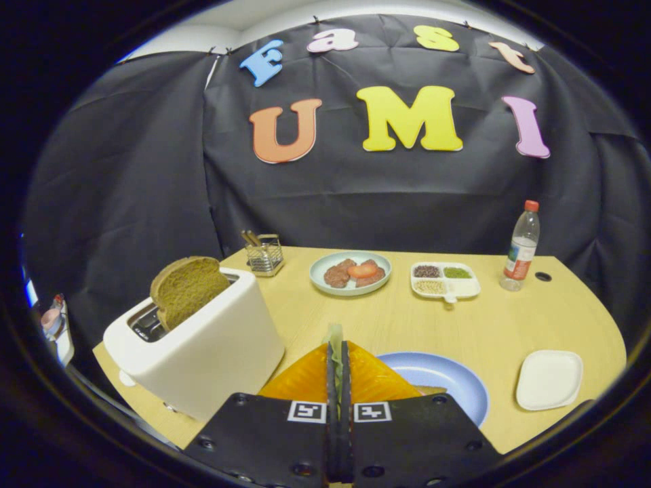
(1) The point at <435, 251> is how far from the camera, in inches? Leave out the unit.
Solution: 29
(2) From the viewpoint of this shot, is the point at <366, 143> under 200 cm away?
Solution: Yes
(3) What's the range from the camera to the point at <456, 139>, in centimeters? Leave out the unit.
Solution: 57
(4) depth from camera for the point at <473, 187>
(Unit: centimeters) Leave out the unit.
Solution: 61
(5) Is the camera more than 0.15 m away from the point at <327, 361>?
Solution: No
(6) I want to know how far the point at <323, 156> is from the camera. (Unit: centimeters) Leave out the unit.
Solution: 74
